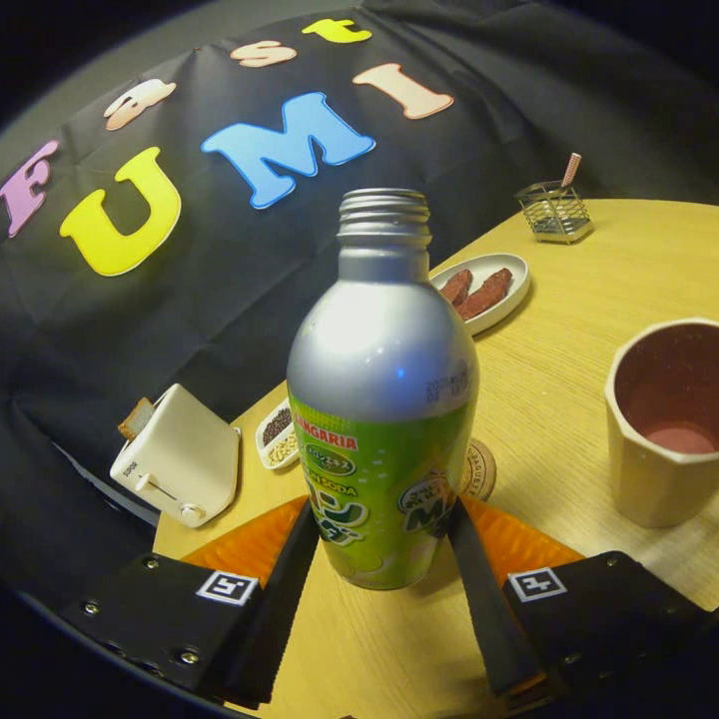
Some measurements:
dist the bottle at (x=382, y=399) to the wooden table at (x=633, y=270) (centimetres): 39.9
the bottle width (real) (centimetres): 5.7
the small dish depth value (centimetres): 41.4
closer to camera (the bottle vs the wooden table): bottle
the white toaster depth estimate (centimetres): 32.8
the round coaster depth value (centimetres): 22.6
